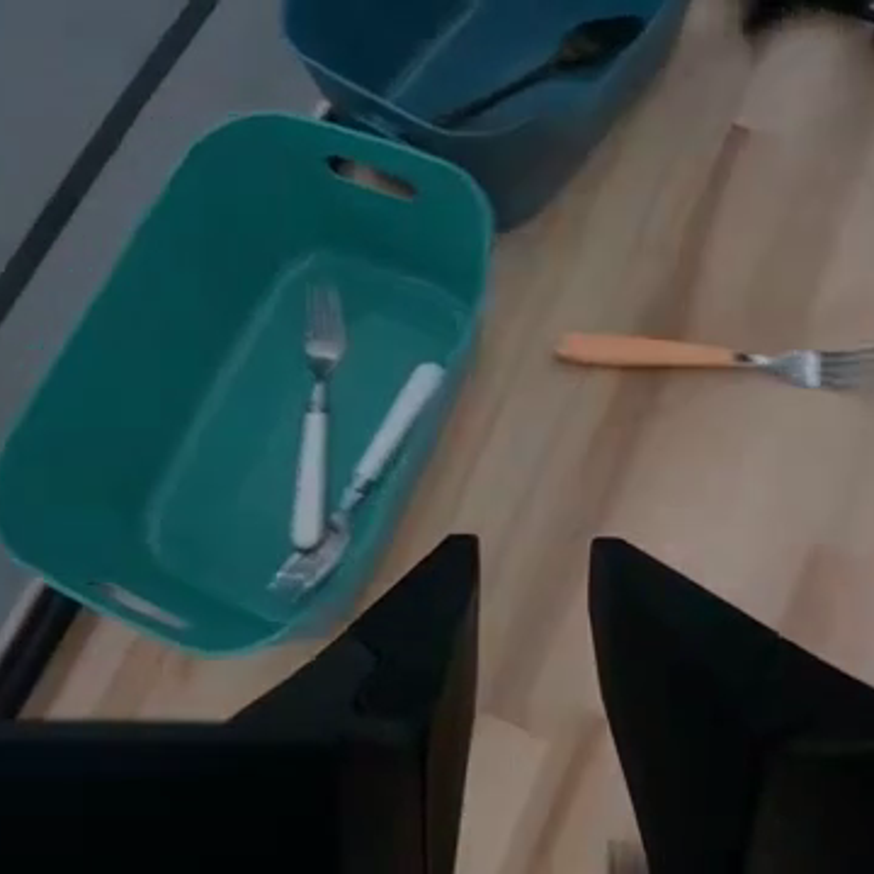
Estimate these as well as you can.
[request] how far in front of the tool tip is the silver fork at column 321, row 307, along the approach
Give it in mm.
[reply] I'd say 428 mm.
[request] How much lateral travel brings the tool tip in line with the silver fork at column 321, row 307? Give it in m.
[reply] 0.115 m left.
